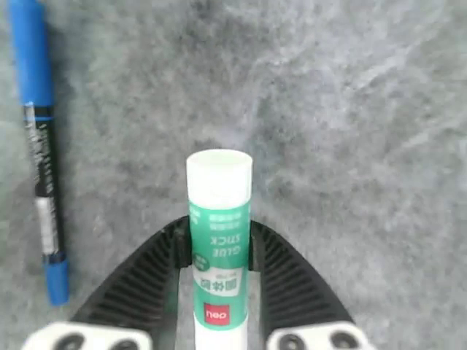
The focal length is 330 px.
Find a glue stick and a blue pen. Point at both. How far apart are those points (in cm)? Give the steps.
Glue stick: at (220, 259), depth ≈ 11.6 cm
Blue pen: at (26, 12), depth ≈ 12.5 cm
Gap in the image plane ≈ 11.8 cm
Depth gap = 12.5 - 11.6 = 0.9 cm
Total distance = √(gap in the image plane² + depth gap²) = √(11.8² + 0.9²) = 11.8 cm
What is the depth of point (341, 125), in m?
0.15
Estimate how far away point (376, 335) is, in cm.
17.9
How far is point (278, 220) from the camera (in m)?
0.16
